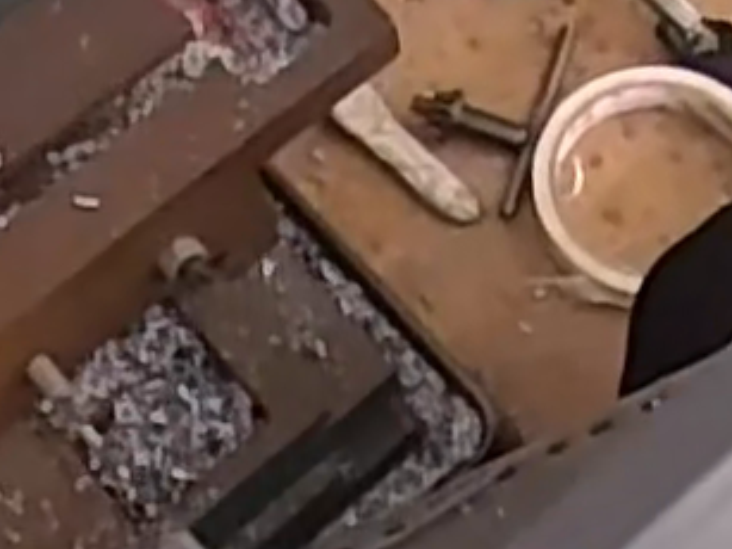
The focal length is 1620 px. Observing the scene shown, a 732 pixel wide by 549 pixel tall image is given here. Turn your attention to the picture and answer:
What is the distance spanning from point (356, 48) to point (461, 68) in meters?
0.165

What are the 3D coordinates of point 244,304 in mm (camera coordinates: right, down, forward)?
(-38, 9, 522)

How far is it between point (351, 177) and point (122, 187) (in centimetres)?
16.7

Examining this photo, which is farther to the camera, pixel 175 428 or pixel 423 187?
pixel 423 187

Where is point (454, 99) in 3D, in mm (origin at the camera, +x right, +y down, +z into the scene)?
(33, -66, 612)

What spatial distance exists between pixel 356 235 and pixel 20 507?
0.570 ft

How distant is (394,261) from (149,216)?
6.35 inches

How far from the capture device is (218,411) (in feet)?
1.710

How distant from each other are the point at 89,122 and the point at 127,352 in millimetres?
81

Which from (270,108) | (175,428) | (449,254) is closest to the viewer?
(270,108)

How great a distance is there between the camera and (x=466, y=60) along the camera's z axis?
638mm

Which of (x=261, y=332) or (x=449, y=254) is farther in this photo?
(x=449, y=254)

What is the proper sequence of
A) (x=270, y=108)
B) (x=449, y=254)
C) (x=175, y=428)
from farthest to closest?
(x=449, y=254) → (x=175, y=428) → (x=270, y=108)

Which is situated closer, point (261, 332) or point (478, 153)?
point (261, 332)

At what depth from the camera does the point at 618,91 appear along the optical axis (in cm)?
61.0

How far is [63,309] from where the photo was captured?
0.473m

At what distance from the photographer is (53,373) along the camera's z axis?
1.585 ft

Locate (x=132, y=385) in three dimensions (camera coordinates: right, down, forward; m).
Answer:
(-0.074, 0.035, 0.529)

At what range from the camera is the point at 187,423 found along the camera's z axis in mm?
521

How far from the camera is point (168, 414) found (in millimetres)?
524

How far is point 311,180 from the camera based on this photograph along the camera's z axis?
24.58 inches

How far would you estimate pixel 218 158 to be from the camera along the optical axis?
0.467 meters

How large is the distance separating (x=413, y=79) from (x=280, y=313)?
0.147 meters
